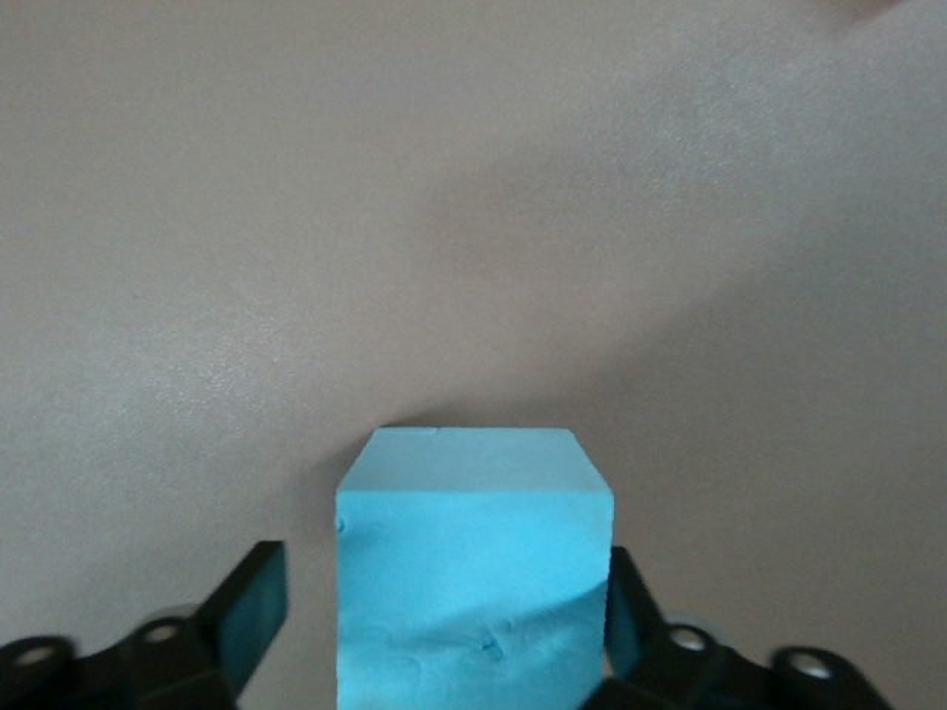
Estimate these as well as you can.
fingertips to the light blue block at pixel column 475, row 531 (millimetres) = 48
